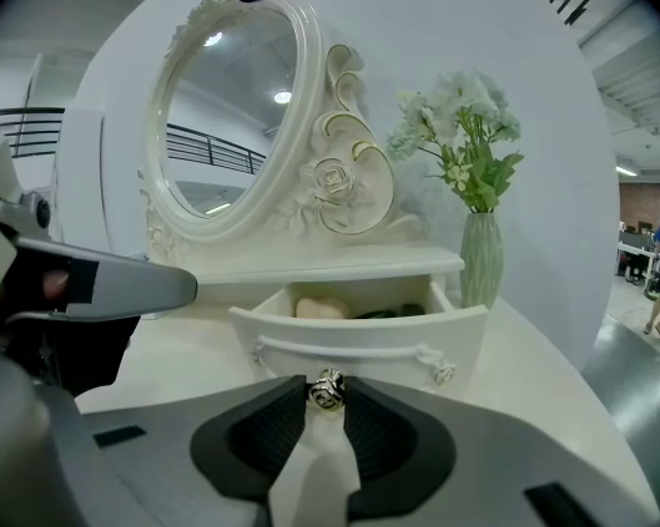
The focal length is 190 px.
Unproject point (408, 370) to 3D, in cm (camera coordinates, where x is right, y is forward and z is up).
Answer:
(4.5, 9.3, -6.0)

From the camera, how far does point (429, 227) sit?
28.0cm

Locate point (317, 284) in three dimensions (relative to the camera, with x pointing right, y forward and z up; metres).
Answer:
(-0.012, 0.180, -0.020)

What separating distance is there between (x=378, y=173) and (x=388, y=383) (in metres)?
0.24

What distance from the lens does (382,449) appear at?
0.187 feet

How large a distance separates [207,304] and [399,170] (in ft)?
1.51

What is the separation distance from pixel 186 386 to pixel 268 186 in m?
0.29

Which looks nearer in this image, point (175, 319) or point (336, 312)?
point (336, 312)

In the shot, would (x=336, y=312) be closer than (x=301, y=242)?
Yes

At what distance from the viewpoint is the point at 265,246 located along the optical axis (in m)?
0.32

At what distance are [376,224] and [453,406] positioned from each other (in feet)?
0.75

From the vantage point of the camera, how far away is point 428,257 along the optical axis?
0.15m

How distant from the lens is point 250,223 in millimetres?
310

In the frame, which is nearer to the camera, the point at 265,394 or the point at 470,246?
the point at 265,394

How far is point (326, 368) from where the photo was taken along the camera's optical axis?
100 millimetres

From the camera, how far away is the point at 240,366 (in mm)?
177

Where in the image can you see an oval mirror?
(233, 116)

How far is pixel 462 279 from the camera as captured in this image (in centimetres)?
20.9
